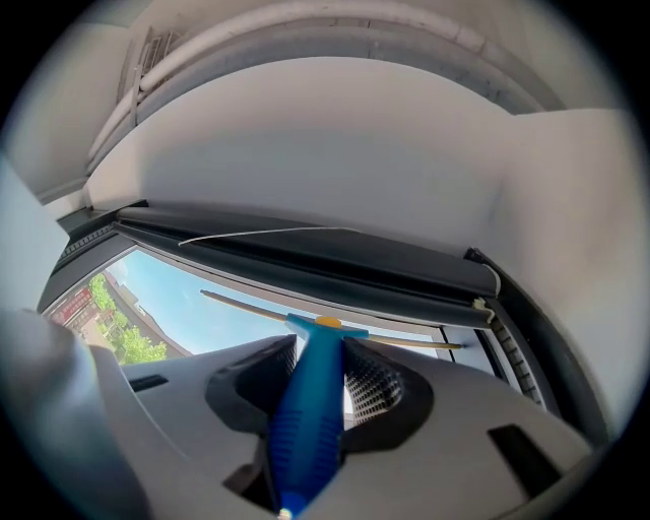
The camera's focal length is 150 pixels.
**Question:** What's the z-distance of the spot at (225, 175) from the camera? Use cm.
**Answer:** Roughly 22.3 cm from the viewpoint.

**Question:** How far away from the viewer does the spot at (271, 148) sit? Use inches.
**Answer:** Roughly 7.5 in from the viewpoint.

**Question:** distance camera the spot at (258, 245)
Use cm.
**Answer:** Estimated at 18.5 cm.

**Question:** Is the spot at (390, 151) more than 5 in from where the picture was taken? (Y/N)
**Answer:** Y

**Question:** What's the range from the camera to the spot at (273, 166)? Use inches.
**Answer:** 8.1 in, roughly.

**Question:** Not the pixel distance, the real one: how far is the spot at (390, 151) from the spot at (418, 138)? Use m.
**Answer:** My estimate is 0.044 m.

